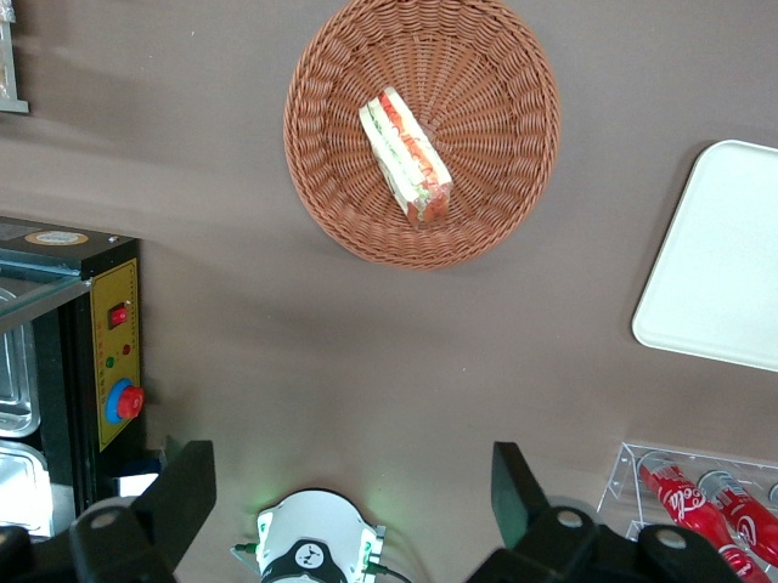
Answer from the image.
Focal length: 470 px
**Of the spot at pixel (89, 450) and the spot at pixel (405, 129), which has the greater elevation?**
spot at pixel (89, 450)

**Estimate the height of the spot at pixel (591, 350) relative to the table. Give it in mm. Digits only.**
0

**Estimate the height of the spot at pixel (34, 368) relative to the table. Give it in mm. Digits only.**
120

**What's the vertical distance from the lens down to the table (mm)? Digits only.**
584

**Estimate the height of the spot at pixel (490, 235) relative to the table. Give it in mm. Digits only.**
43

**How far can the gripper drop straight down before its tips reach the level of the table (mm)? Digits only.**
447

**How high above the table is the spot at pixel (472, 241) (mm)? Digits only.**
37

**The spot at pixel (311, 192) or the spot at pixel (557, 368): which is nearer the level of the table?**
spot at pixel (557, 368)

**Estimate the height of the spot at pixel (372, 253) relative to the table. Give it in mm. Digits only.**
54

